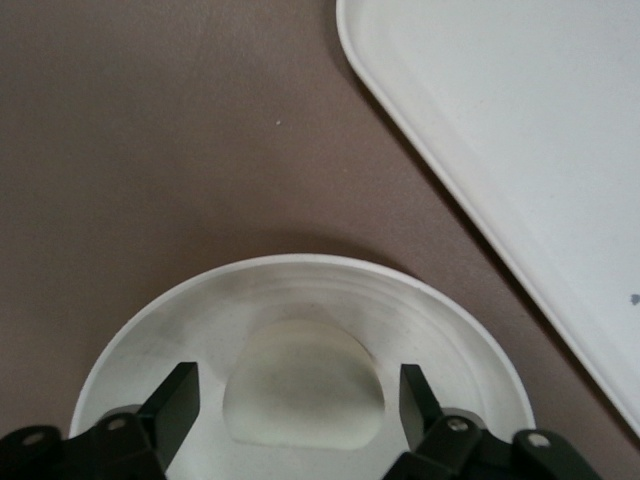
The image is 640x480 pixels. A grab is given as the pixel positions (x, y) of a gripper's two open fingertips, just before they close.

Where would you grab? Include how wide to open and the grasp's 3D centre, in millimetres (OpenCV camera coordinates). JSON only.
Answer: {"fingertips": [[207, 386], [407, 371]], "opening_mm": 85, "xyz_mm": [-7, 57, 163]}

